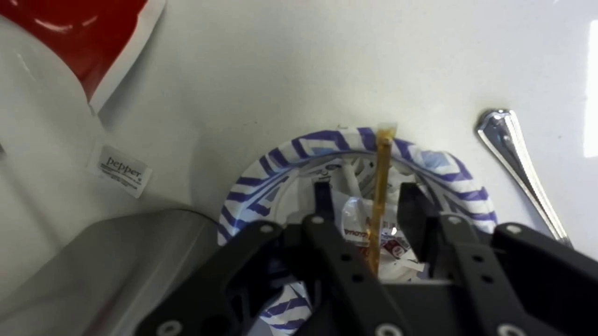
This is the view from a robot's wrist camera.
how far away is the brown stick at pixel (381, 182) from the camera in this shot Estimated at 6.2 inches.
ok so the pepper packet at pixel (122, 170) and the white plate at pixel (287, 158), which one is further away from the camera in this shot The pepper packet is further.
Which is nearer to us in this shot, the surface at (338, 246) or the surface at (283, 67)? Looks like the surface at (338, 246).
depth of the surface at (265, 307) 4.6 inches or so.
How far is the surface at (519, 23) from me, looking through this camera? The surface at (519, 23) sits about 6.3 inches away.
